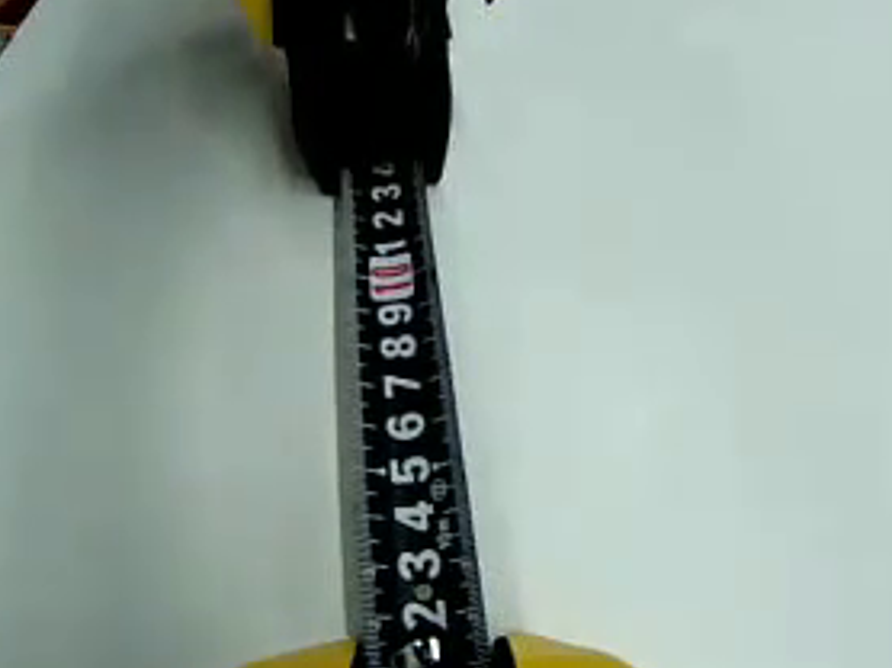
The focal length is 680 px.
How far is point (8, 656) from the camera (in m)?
0.122
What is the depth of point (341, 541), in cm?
14.0
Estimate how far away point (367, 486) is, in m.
0.135
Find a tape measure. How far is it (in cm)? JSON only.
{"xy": [421, 637], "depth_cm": 11.6}
